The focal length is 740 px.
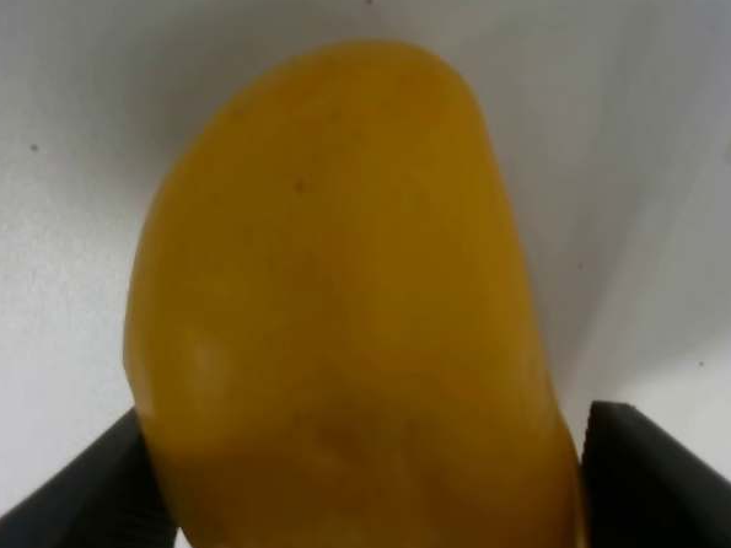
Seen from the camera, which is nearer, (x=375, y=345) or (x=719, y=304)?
(x=375, y=345)

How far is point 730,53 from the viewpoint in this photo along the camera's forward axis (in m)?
0.11

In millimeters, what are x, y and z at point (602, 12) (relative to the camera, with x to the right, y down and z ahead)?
(35, -38, 110)

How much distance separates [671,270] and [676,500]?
47mm

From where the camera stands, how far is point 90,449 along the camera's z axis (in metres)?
0.10

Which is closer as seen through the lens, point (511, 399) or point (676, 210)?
point (511, 399)

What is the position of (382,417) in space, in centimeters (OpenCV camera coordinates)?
(0.2, 1.6, 8.5)

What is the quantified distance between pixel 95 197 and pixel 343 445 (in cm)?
6.2

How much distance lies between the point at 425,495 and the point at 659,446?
37 mm

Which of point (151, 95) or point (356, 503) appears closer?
point (356, 503)

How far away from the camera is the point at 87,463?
0.10m

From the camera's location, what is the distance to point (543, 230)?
123mm

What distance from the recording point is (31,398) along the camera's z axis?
132 mm

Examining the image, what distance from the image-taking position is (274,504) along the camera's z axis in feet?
0.28

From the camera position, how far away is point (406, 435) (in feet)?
0.28

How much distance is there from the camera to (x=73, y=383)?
13.1 cm
